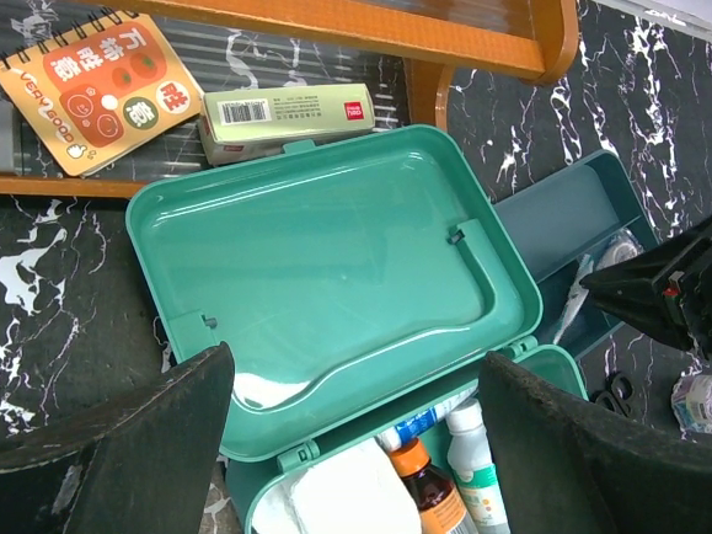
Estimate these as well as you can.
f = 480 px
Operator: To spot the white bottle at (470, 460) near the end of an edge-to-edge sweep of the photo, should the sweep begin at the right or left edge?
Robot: Left
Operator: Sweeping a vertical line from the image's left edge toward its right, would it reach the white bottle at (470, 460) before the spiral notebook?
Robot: No
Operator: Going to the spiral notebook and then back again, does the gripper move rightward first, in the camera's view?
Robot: No
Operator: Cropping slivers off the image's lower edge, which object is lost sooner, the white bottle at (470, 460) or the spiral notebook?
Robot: The white bottle
